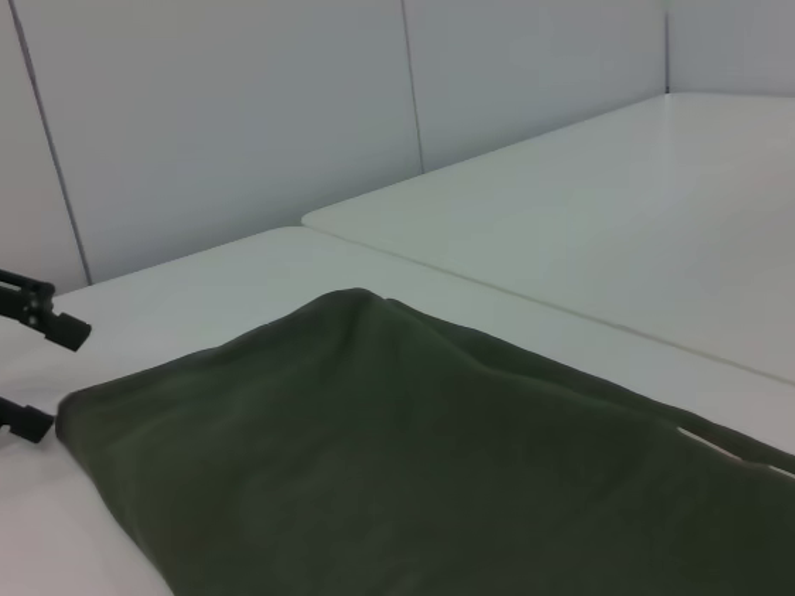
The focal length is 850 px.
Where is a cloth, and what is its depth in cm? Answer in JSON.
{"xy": [365, 446], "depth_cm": 43.2}
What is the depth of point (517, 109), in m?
1.01
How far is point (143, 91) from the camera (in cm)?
78.3
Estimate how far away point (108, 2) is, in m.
0.75
